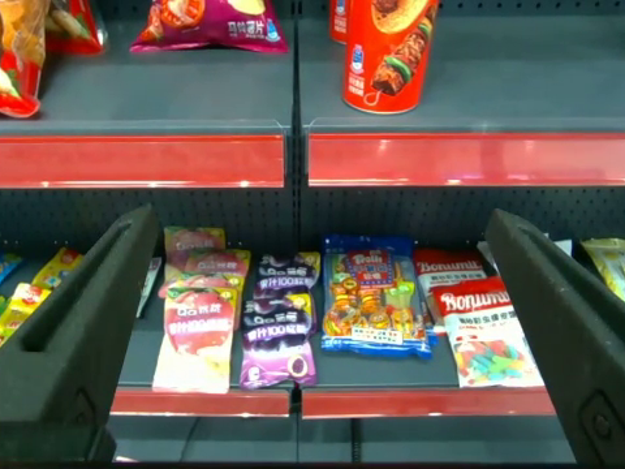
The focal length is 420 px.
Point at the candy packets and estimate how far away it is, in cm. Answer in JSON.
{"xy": [371, 293], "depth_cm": 68.2}
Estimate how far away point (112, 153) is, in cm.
32.6
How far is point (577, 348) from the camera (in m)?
0.088
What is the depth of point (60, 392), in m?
0.072
